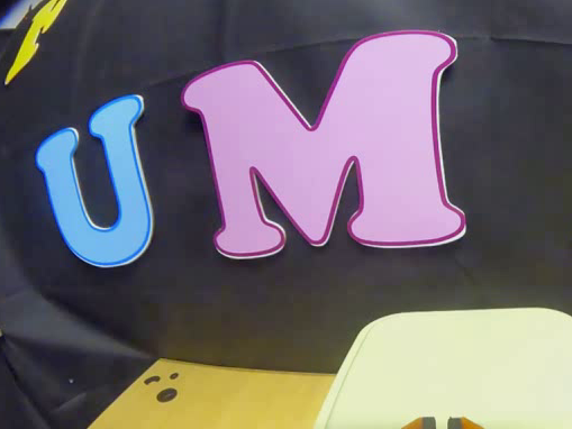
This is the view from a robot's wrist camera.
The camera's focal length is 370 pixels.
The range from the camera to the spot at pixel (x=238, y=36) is 424 millimetres.
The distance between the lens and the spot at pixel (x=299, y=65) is 409 millimetres.
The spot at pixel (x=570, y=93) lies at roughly 296 millimetres from the camera.
